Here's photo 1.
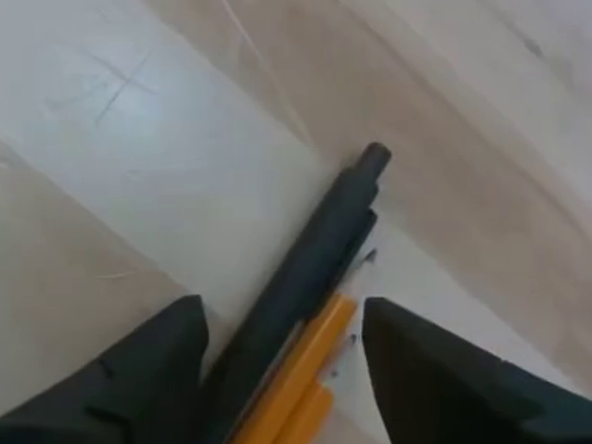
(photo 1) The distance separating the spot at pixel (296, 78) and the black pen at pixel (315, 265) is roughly 4.5 centimeters.
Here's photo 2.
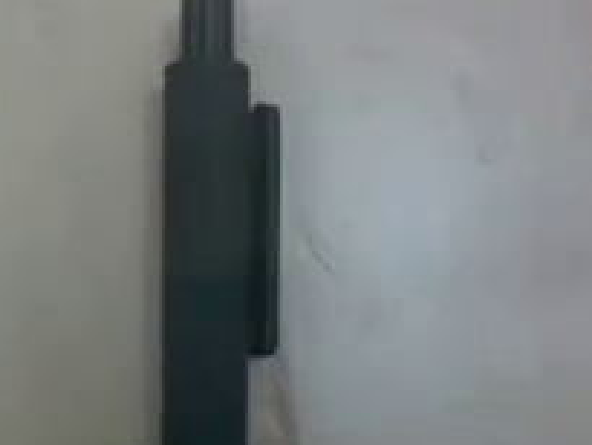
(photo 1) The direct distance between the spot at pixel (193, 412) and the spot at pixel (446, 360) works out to 5.0 centimeters.
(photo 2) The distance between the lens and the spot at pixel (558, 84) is 10.8 centimeters.
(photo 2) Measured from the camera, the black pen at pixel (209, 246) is 9.5 centimeters away.
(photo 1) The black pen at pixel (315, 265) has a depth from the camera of 11.4 centimeters.
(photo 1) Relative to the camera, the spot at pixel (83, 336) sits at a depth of 10.0 centimeters.
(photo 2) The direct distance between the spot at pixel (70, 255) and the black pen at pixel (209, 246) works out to 1.4 centimeters.
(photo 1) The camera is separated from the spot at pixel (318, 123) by 12.3 centimeters.
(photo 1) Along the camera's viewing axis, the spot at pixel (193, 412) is 9.8 centimeters out.
